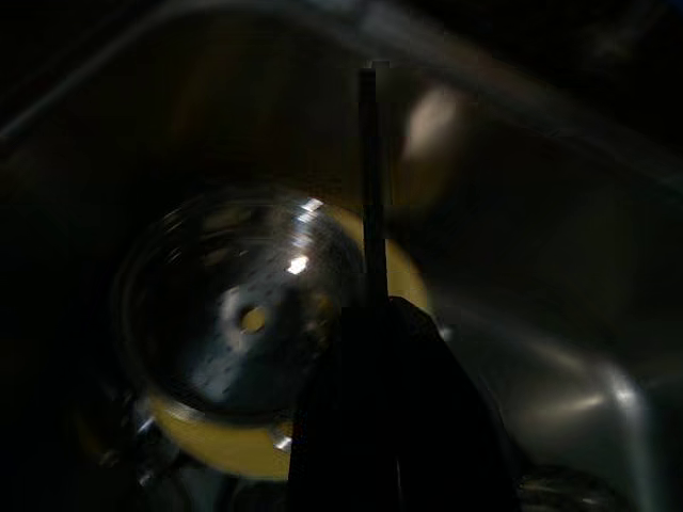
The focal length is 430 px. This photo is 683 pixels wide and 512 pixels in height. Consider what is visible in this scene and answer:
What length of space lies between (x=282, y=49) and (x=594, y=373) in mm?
395

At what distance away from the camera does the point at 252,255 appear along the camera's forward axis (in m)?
0.319

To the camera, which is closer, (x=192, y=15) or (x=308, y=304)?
(x=192, y=15)

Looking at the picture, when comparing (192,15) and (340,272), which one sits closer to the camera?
(192,15)

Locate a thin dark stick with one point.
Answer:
(368,181)

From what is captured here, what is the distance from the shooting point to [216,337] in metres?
0.293

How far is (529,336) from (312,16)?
0.329 meters

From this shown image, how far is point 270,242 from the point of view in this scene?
0.322m

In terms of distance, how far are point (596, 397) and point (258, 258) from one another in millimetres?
339

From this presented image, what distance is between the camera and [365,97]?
0.115 metres

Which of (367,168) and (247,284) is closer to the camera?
(367,168)

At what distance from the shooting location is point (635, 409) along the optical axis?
39.3 centimetres

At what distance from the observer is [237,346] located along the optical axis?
29.7cm

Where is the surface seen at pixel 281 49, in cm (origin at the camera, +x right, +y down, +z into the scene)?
(-3.4, -11.6, 24.6)

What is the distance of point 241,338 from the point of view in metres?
0.300

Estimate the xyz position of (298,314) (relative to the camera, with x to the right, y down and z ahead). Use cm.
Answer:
(-3.1, 4.7, 31.7)

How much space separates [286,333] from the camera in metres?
0.311
